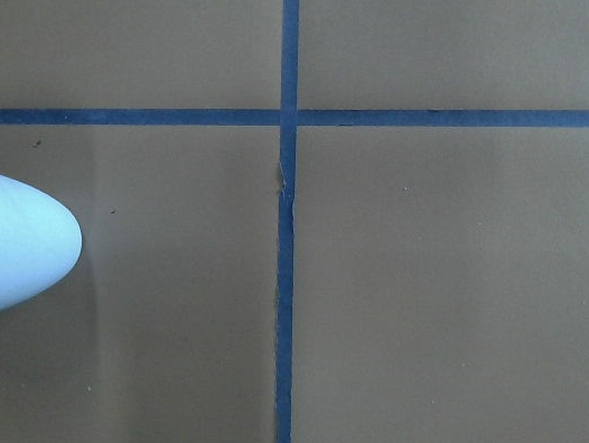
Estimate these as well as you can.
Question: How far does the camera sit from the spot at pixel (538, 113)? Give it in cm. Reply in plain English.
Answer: Along the camera's viewing axis, the spot at pixel (538, 113) is 31 cm out.

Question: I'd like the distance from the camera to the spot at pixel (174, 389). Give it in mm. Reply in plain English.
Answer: The depth of the spot at pixel (174, 389) is 326 mm.

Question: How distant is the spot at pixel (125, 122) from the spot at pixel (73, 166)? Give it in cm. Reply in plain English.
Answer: The direct distance between the spot at pixel (73, 166) and the spot at pixel (125, 122) works out to 4 cm.

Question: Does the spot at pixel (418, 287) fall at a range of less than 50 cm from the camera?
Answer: Yes

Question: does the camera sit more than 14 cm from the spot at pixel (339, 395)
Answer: Yes

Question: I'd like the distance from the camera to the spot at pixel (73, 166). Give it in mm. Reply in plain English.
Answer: Looking through the camera, the spot at pixel (73, 166) is about 331 mm away.

